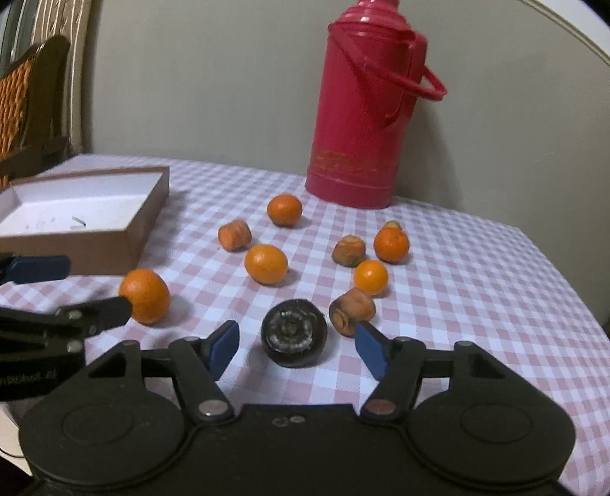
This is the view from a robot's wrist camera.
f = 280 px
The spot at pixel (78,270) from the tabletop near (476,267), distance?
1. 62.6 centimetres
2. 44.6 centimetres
2

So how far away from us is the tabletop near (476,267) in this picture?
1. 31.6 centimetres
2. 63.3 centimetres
1

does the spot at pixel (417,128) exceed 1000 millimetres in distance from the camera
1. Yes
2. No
2

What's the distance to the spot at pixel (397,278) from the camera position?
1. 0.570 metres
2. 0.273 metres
2

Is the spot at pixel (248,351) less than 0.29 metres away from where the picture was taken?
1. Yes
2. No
1

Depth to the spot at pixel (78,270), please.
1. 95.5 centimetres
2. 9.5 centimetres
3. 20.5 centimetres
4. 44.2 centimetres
3

